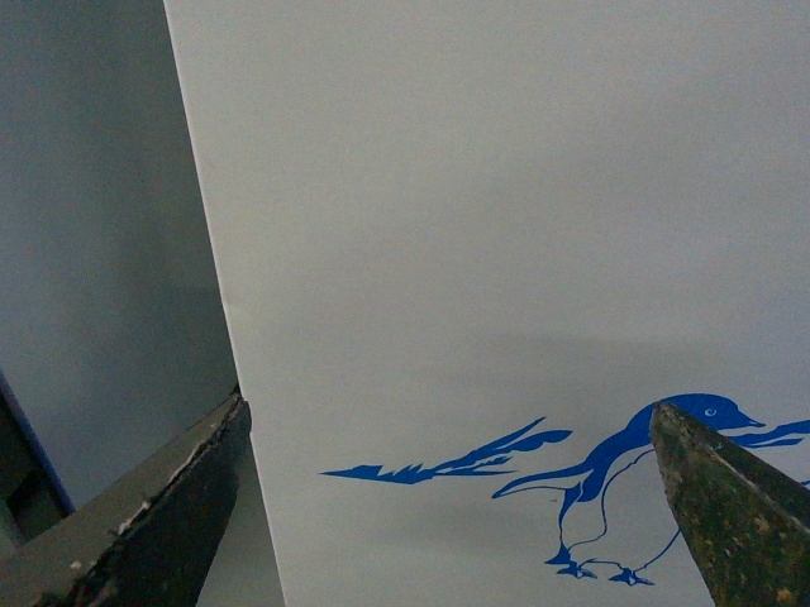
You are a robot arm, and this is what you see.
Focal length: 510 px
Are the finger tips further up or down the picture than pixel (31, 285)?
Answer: down
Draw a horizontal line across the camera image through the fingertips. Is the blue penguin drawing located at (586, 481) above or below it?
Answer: below
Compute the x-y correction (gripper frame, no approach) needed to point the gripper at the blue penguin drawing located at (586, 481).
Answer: right by 2.7 inches, down by 4.0 inches
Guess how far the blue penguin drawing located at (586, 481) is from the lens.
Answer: 8.5 inches
